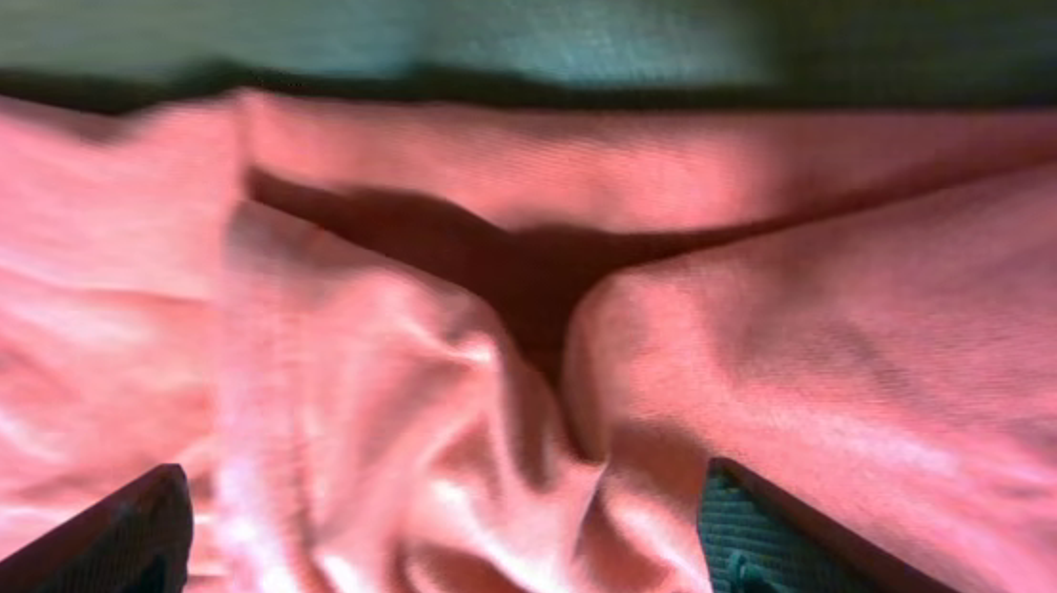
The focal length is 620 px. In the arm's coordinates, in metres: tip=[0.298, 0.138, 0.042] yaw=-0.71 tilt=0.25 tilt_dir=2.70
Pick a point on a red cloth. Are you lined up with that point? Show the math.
Red cloth: pixel (439, 317)
Going straight down, the gripper lands at: (477, 393)
Error right in the picture ≈ -0.009 m
Error up in the picture ≈ 0.015 m
Picture right, in the arm's axes = (cos(yaw), sin(yaw)) = (cos(-0.71), sin(-0.71)) = (0.758, -0.652)
Picture up, in the arm's axes = (-sin(yaw), cos(yaw)) = (0.652, 0.758)
Move = error right · picture right + error up · picture up = -0.009 · (0.758, -0.652) + 0.015 · (0.652, 0.758) = (0.003, 0.017) m
New position = tip + move = (0.298, 0.138) + (0.003, 0.017) = (0.301, 0.155) m
Distance to move = √(0.003² + 0.017²) = 0.017 m
Lined up (within 0.02 m)? 0.017 < 0.02, so yes
